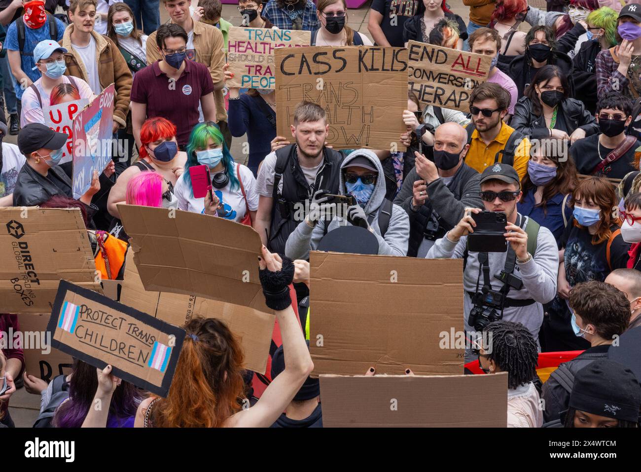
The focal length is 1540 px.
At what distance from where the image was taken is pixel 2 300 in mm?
7879

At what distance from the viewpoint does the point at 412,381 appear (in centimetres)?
577

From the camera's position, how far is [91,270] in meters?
7.73

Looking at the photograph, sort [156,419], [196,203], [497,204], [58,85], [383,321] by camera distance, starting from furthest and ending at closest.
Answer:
[58,85] > [196,203] > [497,204] > [383,321] > [156,419]

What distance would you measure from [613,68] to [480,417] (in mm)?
9351

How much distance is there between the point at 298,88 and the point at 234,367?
569 centimetres

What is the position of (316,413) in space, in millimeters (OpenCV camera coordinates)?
(-18, 782, 6781)

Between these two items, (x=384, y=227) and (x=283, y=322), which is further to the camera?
(x=384, y=227)

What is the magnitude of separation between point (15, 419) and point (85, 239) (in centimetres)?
320

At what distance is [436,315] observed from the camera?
6.98m

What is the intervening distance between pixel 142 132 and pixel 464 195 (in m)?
2.79

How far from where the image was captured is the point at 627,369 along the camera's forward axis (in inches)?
244

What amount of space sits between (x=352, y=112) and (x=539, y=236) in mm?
2894

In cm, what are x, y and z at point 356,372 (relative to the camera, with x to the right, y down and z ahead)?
(17, 63, 710)

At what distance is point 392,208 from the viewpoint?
32.5 feet

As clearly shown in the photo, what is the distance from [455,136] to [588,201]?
3.56 ft

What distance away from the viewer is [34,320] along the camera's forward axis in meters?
8.80

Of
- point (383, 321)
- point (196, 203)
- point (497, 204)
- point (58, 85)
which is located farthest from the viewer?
point (58, 85)

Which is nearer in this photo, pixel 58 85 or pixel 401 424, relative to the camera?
pixel 401 424

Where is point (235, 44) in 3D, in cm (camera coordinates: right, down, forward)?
(-72, -163, 1310)

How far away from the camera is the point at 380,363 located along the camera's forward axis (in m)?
7.08

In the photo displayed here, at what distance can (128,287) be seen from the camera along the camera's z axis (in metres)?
8.05

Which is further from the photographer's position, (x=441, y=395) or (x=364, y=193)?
(x=364, y=193)
